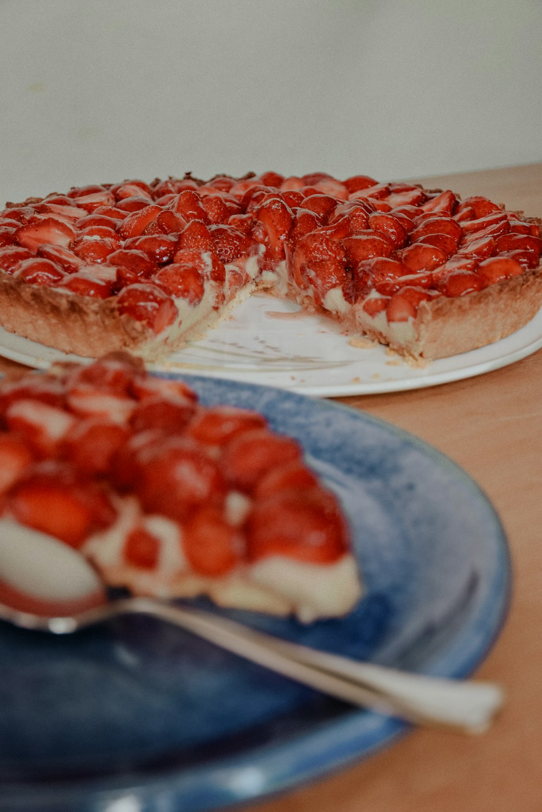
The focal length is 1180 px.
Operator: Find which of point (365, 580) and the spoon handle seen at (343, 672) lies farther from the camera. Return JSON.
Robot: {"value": "point (365, 580)"}
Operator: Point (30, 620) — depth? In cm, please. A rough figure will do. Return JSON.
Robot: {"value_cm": 32}
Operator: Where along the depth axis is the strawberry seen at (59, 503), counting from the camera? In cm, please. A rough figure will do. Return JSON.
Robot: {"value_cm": 34}
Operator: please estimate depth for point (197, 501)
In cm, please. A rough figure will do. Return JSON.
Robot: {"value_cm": 34}
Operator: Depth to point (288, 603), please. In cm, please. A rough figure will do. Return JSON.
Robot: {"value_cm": 33}
